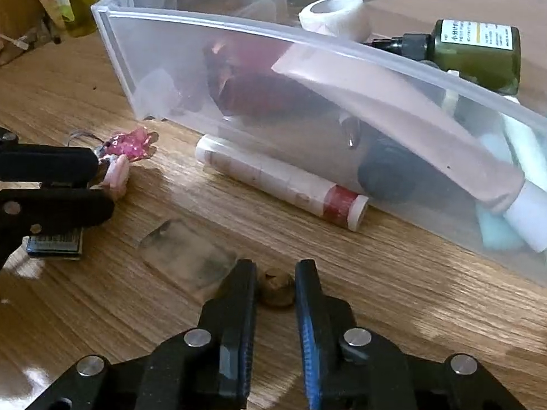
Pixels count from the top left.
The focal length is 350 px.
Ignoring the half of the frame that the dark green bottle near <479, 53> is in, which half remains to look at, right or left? left
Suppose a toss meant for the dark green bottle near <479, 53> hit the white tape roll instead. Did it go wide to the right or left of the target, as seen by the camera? left
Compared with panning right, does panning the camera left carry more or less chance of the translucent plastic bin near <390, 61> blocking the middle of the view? less
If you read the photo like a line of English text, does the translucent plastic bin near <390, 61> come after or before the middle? after
